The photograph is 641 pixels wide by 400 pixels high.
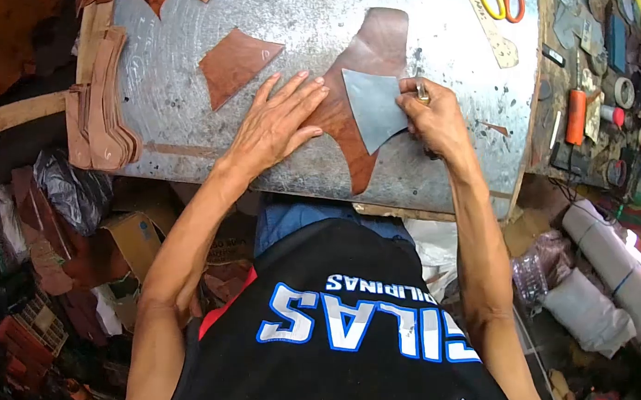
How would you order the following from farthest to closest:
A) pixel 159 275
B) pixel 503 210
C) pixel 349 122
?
pixel 503 210 > pixel 349 122 > pixel 159 275

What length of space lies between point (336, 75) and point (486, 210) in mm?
274

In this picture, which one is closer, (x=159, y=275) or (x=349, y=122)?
(x=159, y=275)

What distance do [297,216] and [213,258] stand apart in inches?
32.21

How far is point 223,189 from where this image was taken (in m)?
0.343

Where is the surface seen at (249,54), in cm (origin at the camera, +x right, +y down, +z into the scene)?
(-9.9, -20.2, 35.0)

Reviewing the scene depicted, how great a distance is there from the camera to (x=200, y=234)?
33.5 cm

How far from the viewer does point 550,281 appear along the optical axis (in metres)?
1.258

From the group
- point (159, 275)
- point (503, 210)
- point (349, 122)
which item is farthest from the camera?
point (503, 210)

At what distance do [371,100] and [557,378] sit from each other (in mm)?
1668

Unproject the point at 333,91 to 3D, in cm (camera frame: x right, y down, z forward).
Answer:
(1.8, -15.5, 38.6)

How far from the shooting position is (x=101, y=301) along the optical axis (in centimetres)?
114.4

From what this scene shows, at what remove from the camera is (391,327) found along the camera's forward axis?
24.8cm

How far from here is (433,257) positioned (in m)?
0.902

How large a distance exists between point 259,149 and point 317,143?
0.102 metres

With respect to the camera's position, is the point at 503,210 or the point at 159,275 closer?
the point at 159,275

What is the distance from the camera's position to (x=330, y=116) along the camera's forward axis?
15.87 inches

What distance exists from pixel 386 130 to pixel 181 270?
0.337 meters

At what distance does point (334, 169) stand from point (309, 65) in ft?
0.524

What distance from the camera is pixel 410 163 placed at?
43.1cm

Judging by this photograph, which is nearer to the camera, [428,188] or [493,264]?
[493,264]

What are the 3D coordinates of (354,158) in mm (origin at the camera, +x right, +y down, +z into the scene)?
(52, -62, 427)

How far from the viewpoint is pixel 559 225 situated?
56.35 inches
